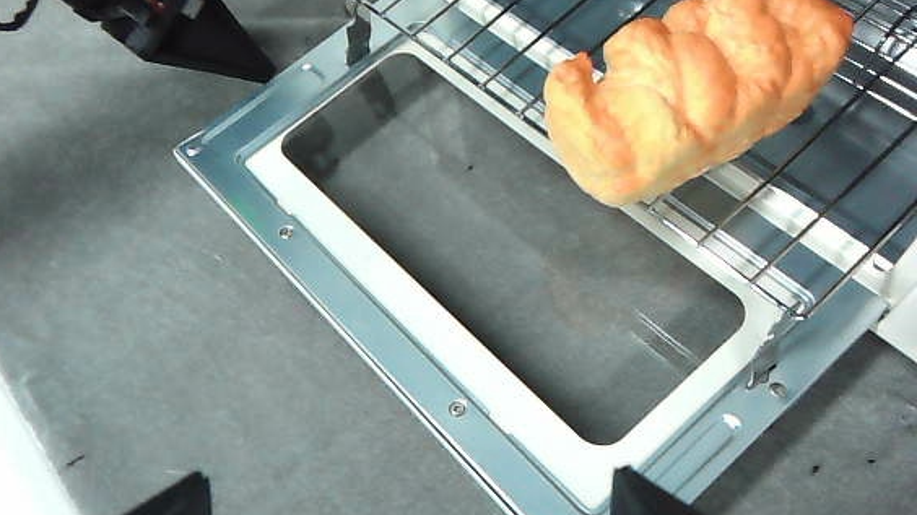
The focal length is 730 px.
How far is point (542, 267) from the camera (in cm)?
36.5
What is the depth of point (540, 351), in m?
0.35
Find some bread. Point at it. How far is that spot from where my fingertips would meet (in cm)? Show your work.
Where the fingertips would meet: at (415, 493), depth ≈ 12.3 cm
Bread: at (706, 80), depth ≈ 24.7 cm
Forward = object depth - fingertip depth = 24.7 - 12.3 = 12.4 cm
Right of the fingertips ≈ 9.8 cm
Down from the fingertips ≈ -10.9 cm
Straight-line distance = sqrt(forward^2 + right^2 + down^2) = sqrt(12.4^2 + 9.8^2 + (-10.9)^2) = 19.2 cm
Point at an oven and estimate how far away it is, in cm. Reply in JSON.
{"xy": [571, 340], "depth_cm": 34.6}
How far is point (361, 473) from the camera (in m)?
0.33
